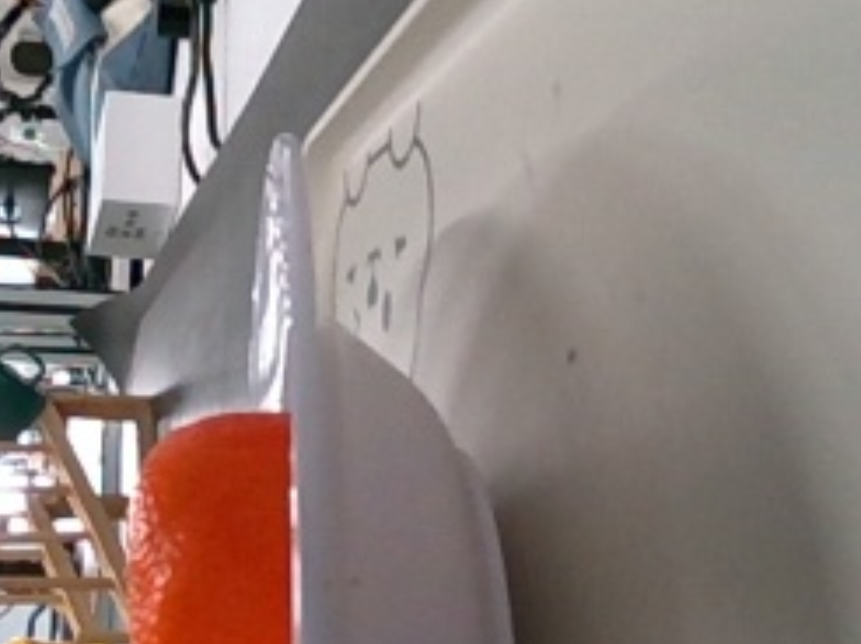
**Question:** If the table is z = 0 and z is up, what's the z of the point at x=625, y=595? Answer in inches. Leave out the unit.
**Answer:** 0.0

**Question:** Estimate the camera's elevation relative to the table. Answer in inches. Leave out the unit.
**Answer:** 3.4

